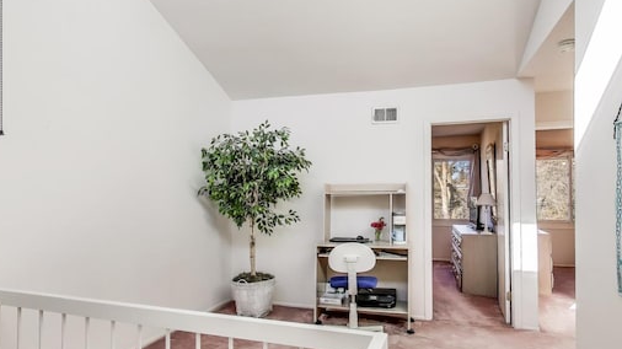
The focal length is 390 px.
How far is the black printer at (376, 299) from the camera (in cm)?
356.2
